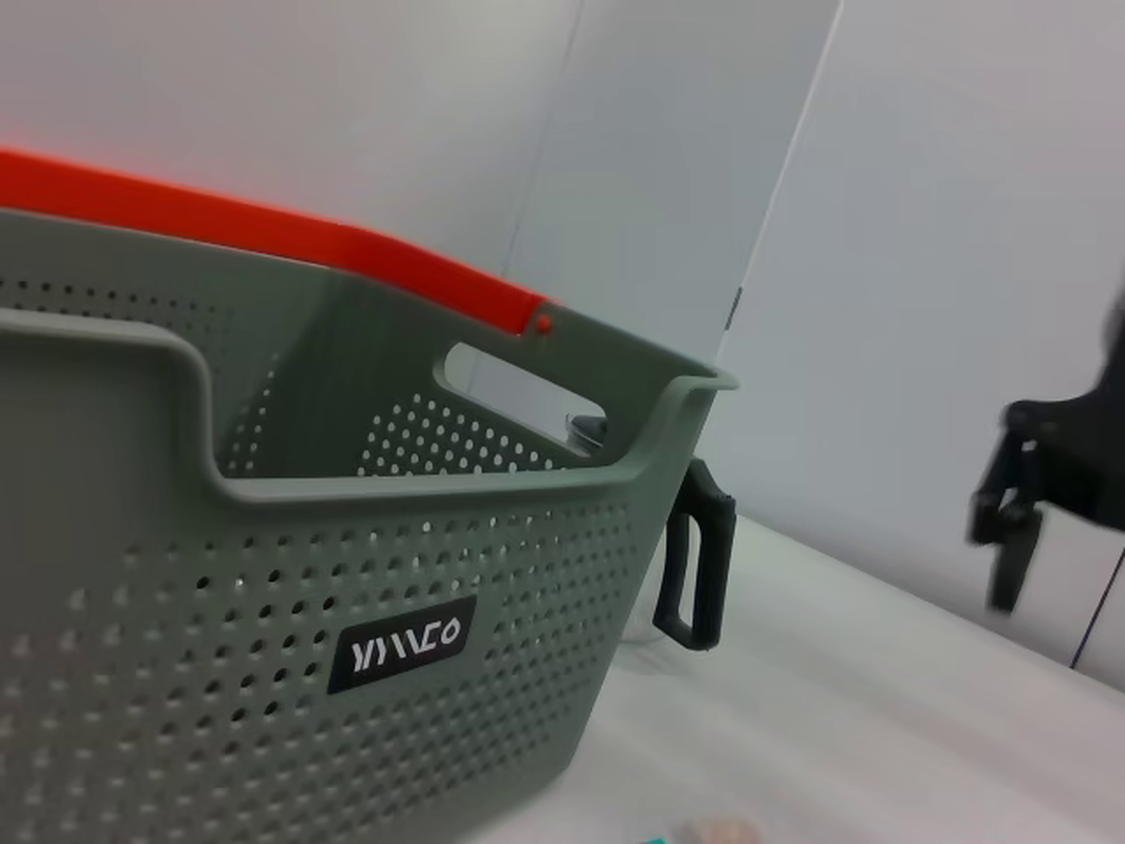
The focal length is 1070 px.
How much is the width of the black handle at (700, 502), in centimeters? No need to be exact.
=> 4 centimetres
